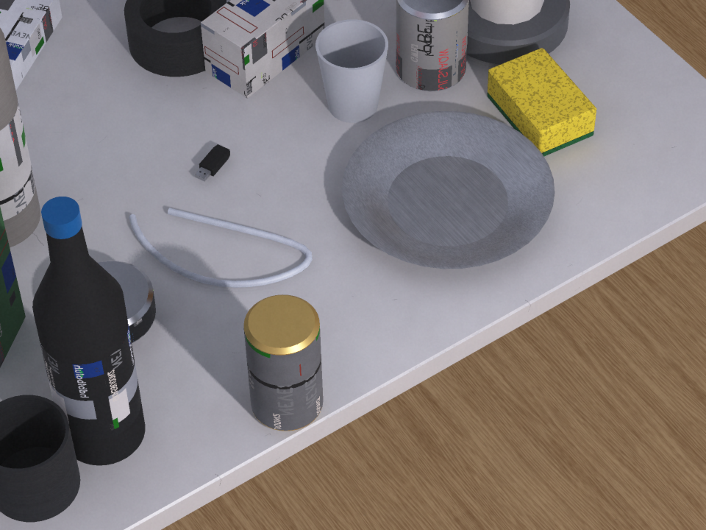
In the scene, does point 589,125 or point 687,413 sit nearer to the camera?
point 589,125

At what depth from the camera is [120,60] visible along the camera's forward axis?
206.7cm

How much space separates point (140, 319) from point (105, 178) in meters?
0.21

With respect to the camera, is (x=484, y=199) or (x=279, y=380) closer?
(x=279, y=380)

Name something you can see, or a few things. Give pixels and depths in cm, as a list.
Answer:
- plate [448, 190]: 193.7 cm
- bottle [87, 343]: 160.1 cm

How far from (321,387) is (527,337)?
129.3cm

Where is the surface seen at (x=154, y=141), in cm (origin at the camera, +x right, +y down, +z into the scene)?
(-20.3, -12.6, 199.0)

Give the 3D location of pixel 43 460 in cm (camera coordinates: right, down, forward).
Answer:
(-27.7, 17.4, 173.6)

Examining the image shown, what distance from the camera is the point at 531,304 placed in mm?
1851

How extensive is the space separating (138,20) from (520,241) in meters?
0.48

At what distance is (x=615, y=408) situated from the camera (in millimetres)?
2917

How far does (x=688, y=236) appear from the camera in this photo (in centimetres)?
313.2

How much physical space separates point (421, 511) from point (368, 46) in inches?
39.50

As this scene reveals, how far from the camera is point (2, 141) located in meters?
1.80

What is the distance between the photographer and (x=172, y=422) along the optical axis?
5.792 feet

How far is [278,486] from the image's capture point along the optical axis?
2837 millimetres

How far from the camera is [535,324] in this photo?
9.912 ft

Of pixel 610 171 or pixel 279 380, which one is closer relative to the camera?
pixel 279 380
